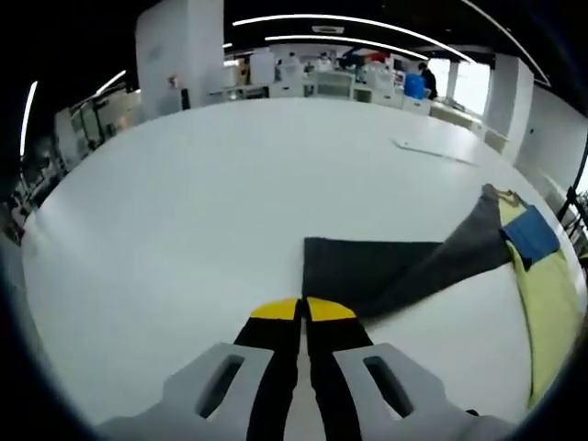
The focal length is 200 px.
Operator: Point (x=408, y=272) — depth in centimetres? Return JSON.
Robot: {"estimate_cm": 15.3}
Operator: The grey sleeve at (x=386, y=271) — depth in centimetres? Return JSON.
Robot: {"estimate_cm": 15.5}
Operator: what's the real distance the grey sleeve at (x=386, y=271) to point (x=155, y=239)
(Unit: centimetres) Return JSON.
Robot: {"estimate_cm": 26.2}
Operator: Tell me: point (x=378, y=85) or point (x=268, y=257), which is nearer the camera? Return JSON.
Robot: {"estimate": "point (x=268, y=257)"}
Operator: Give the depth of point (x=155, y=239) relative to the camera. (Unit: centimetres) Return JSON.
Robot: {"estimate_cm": 19.6}
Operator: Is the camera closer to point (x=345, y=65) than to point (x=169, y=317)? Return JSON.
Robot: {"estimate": false}
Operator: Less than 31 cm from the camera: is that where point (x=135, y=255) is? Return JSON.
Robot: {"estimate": true}
